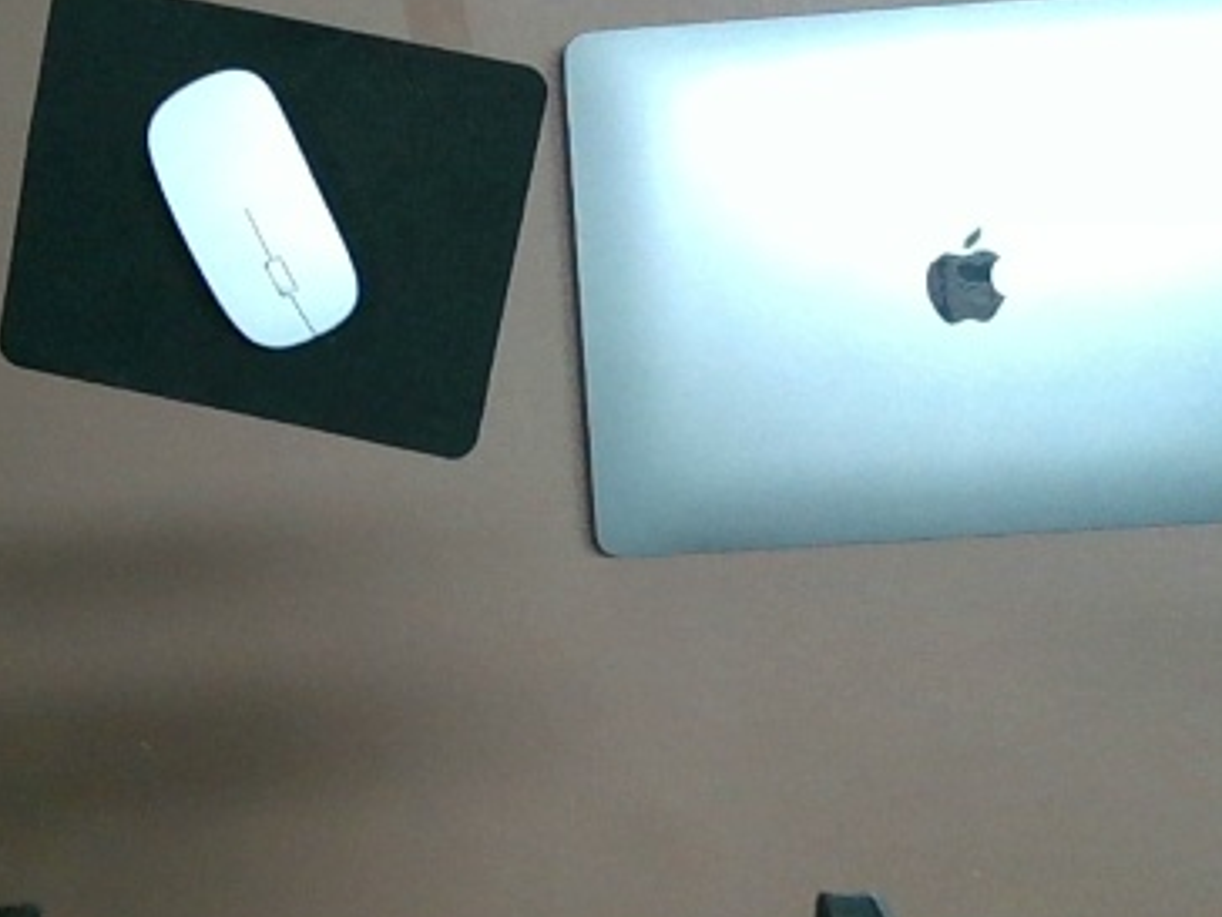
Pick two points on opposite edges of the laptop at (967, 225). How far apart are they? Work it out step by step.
Real size ≈ 21.0 cm
Endpoints: (953, 7), (987, 533)
Size in the image = sqrt((987 - 953)^2 + (533 - 7)^2) = 527 px
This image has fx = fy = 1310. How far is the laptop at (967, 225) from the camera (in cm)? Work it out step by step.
Depth = focal length * real size / size in the image = 1310 * 21.0 / 527 = 52.2 cm
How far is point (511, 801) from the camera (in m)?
0.561
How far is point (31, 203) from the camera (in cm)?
53.9
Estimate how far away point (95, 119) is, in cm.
53.3
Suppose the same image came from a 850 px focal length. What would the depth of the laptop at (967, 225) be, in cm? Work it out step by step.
Depth = focal length * real size / size in the image = 850 * 21.0 / 527 = 33.9 cm
